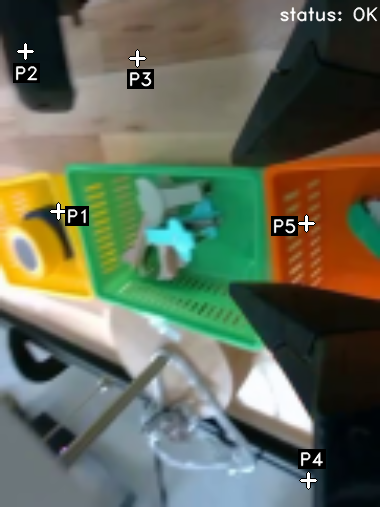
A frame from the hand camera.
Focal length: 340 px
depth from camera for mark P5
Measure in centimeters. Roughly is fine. 20 cm
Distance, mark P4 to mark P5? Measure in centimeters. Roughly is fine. 24 cm
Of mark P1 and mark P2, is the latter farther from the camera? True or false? False
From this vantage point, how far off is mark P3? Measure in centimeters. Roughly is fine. 24 cm
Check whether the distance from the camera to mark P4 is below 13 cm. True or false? False
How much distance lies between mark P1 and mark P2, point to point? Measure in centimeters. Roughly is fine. 21 cm
